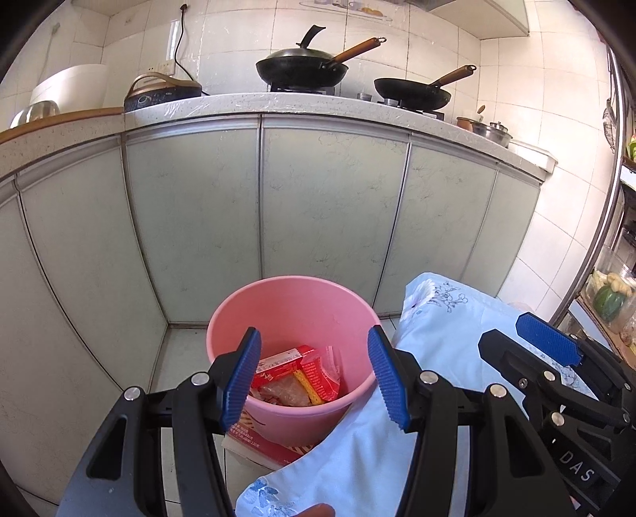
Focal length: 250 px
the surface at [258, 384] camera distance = 14.2 in
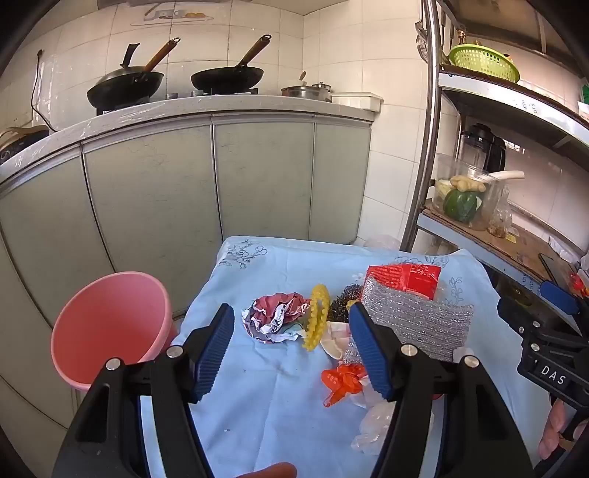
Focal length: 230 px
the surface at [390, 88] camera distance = 30.9 in
